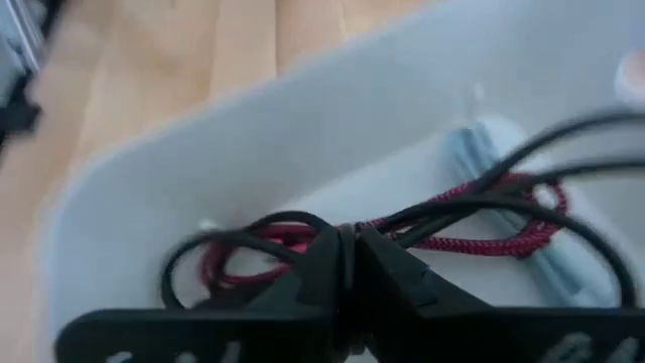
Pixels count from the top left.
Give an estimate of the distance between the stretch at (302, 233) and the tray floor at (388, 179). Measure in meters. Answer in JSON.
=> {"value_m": 0.054}
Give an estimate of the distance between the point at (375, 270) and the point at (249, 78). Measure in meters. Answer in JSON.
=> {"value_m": 0.172}
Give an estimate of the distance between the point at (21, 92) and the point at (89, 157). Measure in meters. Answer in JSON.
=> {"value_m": 0.097}
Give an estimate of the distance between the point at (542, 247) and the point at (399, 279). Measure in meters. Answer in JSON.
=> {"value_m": 0.101}
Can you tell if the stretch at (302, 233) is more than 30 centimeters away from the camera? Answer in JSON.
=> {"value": false}
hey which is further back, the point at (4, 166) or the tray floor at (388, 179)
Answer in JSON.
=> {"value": "point at (4, 166)"}
